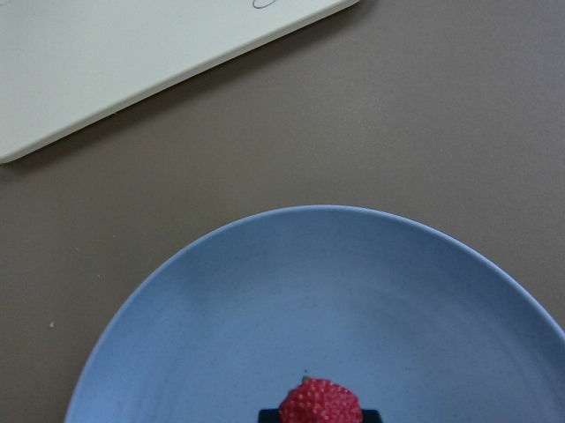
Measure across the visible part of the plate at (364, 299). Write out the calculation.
Actual size ≈ 18.5 cm
Edges: (116, 314), (547, 314)
Apparent size = 547 - 116 = 431 px
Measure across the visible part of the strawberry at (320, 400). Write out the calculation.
Actual size ≈ 2.2 cm
Edges: (283, 400), (357, 400)
Apparent size = 357 - 283 = 74 px
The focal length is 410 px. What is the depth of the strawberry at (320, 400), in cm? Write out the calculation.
Depth = focal length * actual size / apparent size = 410 * 2.2 / 74 = 12.2 cm
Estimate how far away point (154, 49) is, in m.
0.28
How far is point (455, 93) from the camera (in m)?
0.23
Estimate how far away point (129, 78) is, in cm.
27.7
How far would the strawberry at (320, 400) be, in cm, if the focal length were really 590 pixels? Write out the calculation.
Depth = focal length * actual size / apparent size = 590 * 2.2 / 74 = 17.5 cm
